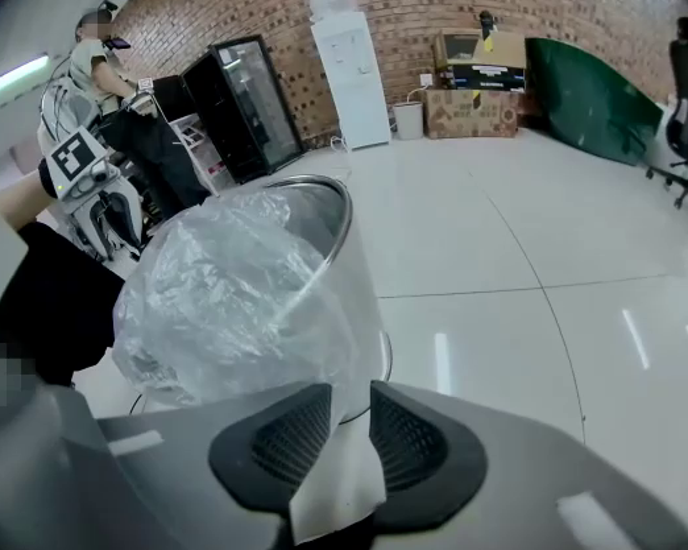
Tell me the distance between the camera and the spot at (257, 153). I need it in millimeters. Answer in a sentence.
The camera sees the spot at (257, 153) at a depth of 1385 millimeters.

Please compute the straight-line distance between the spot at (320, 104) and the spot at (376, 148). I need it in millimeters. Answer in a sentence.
The Euclidean distance from the spot at (320, 104) to the spot at (376, 148) measures 707 millimeters.

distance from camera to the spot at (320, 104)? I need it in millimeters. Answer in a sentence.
The distance from the camera to the spot at (320, 104) is 1360 millimeters.

